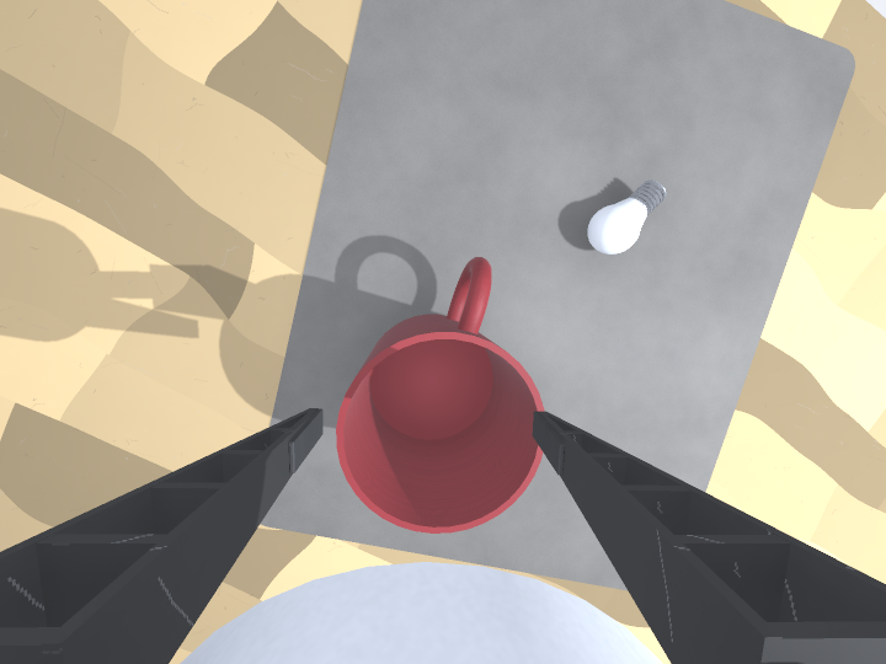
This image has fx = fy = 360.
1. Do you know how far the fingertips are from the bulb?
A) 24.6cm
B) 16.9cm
B
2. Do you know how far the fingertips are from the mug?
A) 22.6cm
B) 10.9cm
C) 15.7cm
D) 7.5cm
B
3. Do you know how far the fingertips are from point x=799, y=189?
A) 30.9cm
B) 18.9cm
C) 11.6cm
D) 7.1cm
A
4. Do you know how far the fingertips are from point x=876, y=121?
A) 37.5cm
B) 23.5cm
A
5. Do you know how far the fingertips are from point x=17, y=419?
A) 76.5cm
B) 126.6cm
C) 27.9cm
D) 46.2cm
C
